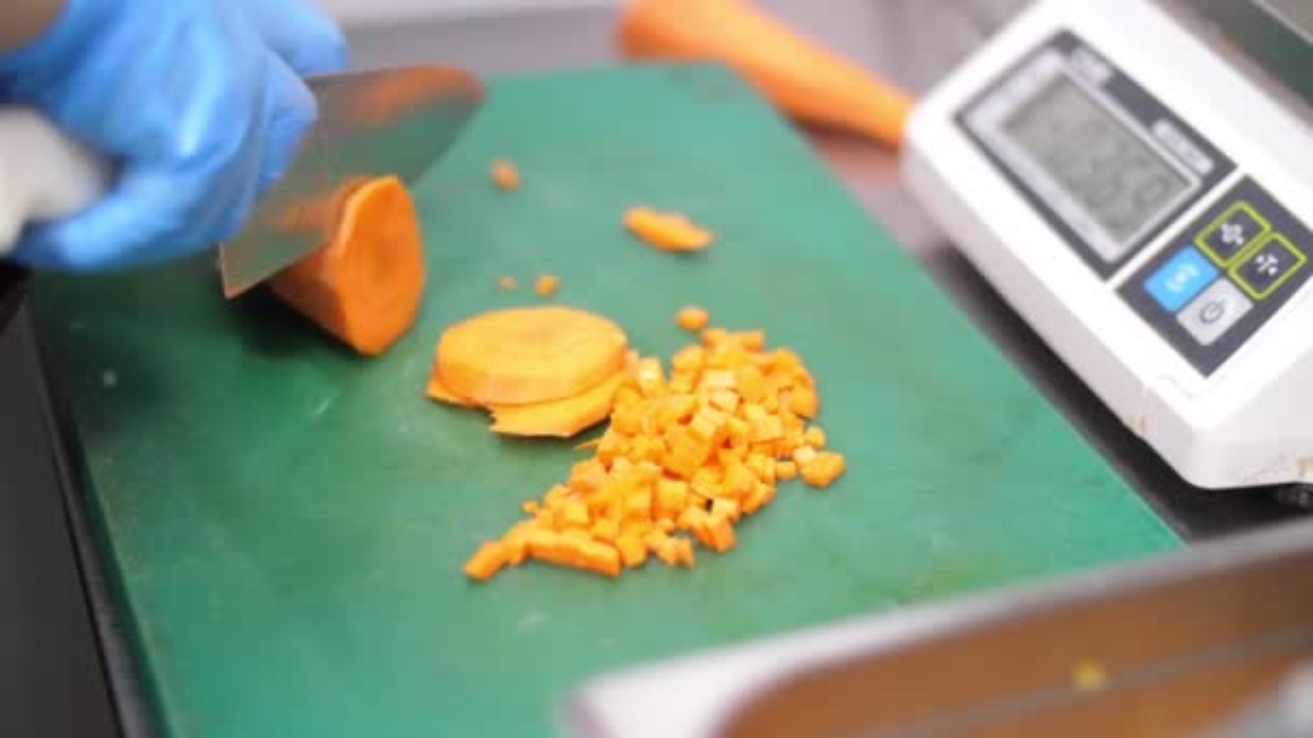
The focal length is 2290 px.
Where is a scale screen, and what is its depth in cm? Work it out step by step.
Location: (1095, 158)
Endpoints: (1029, 102), (1160, 212)
Apparent span = sqrt((1160 - 1029)**2 + (212 - 102)**2) = 171 px
Real span ~ 4.9 cm
Distance from the camera = focal length * real span / apparent span = 2290 * 4.9 / 171 = 65.6 cm
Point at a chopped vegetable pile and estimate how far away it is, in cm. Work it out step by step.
Location: (677, 462)
Endpoints: (478, 579), (810, 376)
Apparent span = sqrt((810 - 478)**2 + (579 - 376)**2) = 389 px
Real span ~ 10.5 cm
Distance from the camera = focal length * real span / apparent span = 2290 * 10.5 / 389 = 61.8 cm
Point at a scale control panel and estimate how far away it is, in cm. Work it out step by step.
Location: (1141, 199)
Endpoints: (1007, 74), (1270, 316)
Apparent span = sqrt((1270 - 1007)**2 + (316 - 74)**2) = 357 px
Real span ~ 9.9 cm
Distance from the camera = focal length * real span / apparent span = 2290 * 9.9 / 357 = 63.5 cm
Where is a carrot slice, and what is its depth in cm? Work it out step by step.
Location: (530, 354)
Endpoints: (435, 363), (627, 346)
Apparent span = sqrt((627 - 435)**2 + (363 - 346)**2) = 193 px
Real span ~ 5.4 cm
Distance from the camera = focal length * real span / apparent span = 2290 * 5.4 / 193 = 64.1 cm
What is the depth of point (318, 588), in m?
0.59
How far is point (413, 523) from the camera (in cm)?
61.1
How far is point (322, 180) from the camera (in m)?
0.65
